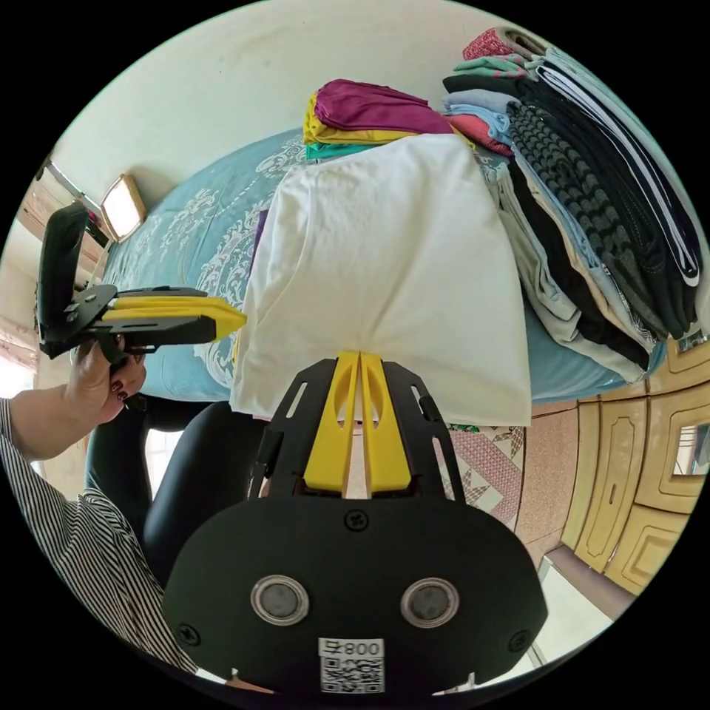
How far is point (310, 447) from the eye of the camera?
68mm

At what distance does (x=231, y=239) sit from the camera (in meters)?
0.36

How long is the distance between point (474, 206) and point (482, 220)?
0.03 m

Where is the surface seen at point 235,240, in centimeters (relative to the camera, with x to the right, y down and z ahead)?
(-26.5, -25.9, 36.0)

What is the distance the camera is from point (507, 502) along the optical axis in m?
0.63

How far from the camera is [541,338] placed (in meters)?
0.23

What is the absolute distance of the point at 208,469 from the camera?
24.9 centimetres

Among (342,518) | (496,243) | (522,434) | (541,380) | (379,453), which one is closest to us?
(342,518)

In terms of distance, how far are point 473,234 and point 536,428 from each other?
940 millimetres

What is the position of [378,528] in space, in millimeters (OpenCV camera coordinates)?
(5, 43, 42)

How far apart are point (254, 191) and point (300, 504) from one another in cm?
66.1

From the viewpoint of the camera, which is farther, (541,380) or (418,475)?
(541,380)

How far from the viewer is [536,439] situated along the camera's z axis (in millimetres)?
669

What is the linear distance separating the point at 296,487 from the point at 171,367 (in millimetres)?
437

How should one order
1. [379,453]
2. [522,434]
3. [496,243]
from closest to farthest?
[379,453] → [496,243] → [522,434]

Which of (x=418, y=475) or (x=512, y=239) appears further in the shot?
(x=512, y=239)

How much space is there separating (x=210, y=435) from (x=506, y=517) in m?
1.14

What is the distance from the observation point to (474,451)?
719 millimetres

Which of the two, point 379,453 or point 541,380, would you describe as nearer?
point 379,453

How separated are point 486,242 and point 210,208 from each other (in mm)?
728

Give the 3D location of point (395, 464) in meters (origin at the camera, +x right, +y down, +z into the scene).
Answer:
(0.013, 0.035, 0.064)

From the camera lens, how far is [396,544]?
0.04m

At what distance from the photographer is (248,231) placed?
0.36 meters
